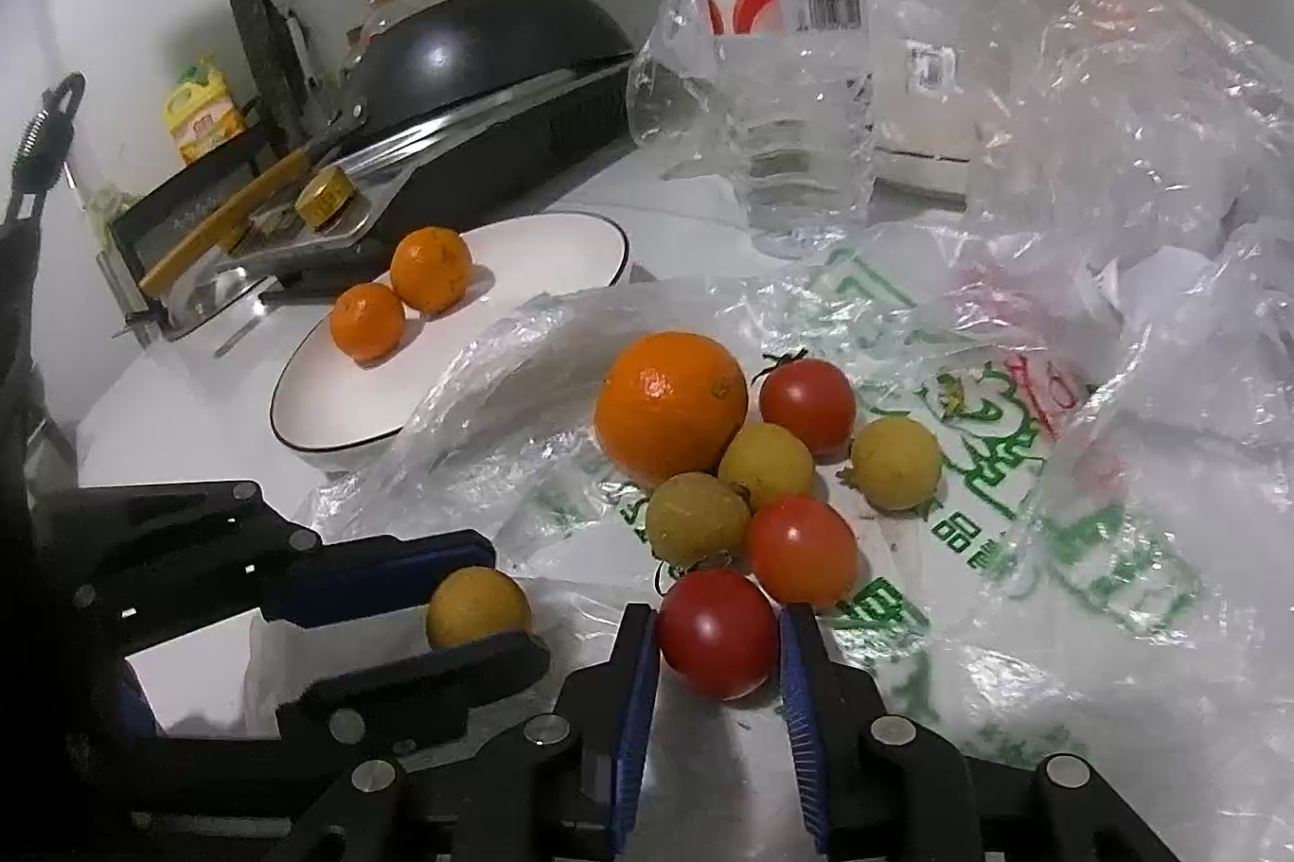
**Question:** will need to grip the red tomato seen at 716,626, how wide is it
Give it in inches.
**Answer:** About 1.1 inches.

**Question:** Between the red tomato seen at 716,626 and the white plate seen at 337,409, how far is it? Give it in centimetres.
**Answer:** About 21.8 centimetres.

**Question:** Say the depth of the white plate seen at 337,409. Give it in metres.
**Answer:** About 0.227 metres.

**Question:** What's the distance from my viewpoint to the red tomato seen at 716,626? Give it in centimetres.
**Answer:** About 11.0 centimetres.

